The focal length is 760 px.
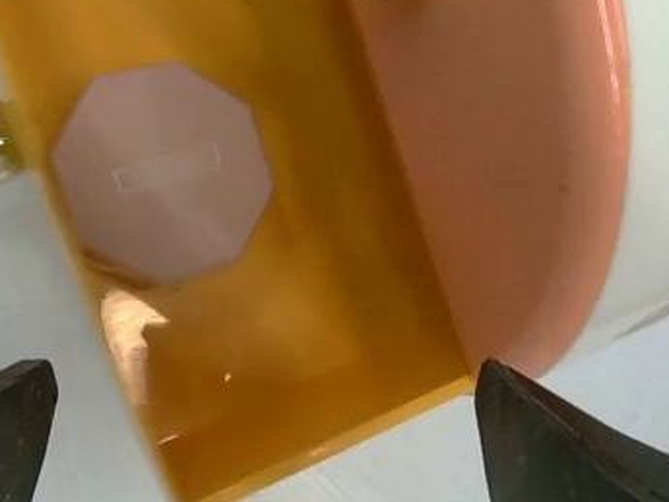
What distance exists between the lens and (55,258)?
33.5 cm

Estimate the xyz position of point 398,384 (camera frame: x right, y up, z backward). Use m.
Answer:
(0.018, -0.039, -0.219)

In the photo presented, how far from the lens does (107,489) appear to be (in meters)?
0.334

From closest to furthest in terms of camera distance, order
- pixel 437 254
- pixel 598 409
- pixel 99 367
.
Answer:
pixel 437 254 → pixel 99 367 → pixel 598 409

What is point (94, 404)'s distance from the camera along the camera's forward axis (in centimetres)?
33.5

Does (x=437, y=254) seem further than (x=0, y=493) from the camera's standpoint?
Yes

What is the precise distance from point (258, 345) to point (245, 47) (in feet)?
0.340

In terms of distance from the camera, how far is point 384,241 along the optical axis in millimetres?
274

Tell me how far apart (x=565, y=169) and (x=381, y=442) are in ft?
0.824

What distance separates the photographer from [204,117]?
23.1 centimetres

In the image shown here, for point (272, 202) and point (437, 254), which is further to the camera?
point (272, 202)

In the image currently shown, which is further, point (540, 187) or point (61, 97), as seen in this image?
point (61, 97)

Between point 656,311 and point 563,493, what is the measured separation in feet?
0.309

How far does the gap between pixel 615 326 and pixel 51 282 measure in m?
0.246

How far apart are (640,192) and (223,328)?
0.146m

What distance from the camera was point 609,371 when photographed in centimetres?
42.8

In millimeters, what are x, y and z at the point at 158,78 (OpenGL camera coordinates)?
(-53, 52, -228)

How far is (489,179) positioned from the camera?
17.8 cm

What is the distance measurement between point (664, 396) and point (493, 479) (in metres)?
0.342

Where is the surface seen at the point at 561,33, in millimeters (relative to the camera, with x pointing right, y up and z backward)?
(42, 40, -145)

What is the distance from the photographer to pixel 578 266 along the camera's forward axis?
16.3 centimetres

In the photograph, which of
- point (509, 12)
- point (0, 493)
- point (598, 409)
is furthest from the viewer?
point (598, 409)

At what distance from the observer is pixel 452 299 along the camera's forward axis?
0.204 metres
